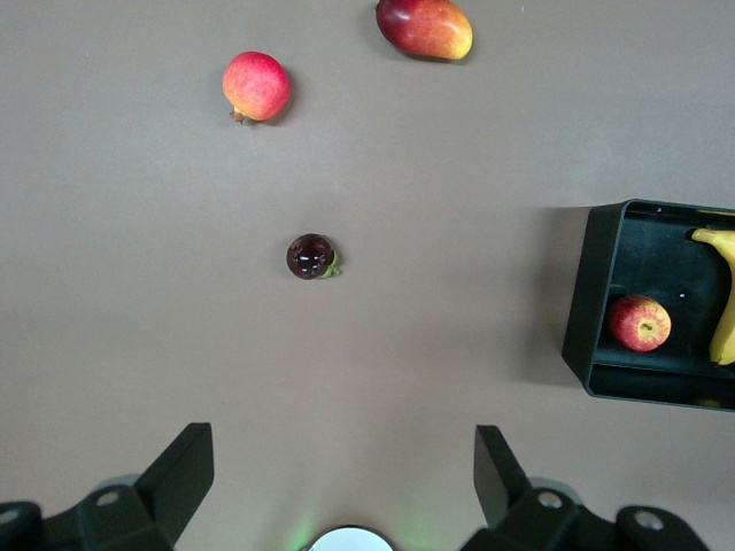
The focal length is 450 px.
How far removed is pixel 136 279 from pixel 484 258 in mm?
497

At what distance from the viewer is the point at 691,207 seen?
49.1cm

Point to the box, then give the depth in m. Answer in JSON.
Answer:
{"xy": [592, 299], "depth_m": 0.555}

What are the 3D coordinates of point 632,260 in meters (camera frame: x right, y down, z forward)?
(0.361, -0.028, 0.612)

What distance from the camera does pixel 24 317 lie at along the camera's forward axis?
65.3 centimetres

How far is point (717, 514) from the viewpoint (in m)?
0.675

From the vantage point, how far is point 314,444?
2.218 feet

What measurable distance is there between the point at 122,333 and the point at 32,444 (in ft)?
0.798

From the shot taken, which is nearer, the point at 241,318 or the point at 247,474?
the point at 241,318

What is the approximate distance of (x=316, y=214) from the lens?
2.012 ft

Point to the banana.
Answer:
(728, 326)

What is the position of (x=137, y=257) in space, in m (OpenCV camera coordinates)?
(-0.334, -0.032, 0.632)

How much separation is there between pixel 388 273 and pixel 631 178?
35.0cm

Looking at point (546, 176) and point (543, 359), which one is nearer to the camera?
point (546, 176)

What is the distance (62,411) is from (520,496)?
77.9 cm

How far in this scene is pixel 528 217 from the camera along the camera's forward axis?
23.85 inches

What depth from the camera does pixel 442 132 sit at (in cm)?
58.9

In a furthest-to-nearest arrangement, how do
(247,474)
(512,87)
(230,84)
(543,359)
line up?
(247,474)
(543,359)
(512,87)
(230,84)

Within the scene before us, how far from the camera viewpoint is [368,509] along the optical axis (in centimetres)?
69.3

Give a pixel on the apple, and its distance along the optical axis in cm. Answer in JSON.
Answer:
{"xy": [640, 323], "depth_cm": 55.9}
